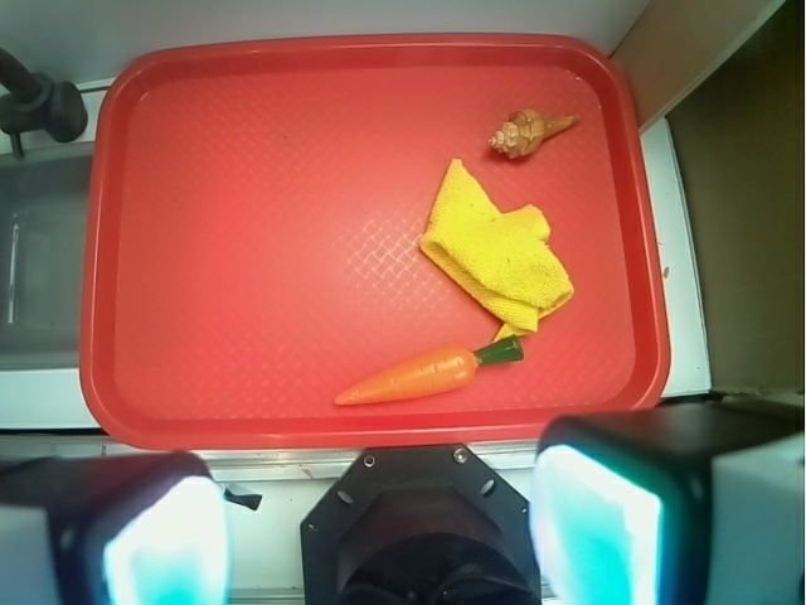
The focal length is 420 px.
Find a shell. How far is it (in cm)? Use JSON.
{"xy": [529, 132], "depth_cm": 29.4}
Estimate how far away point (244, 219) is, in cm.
30.5
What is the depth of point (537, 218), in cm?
28.1
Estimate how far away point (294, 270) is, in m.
0.30
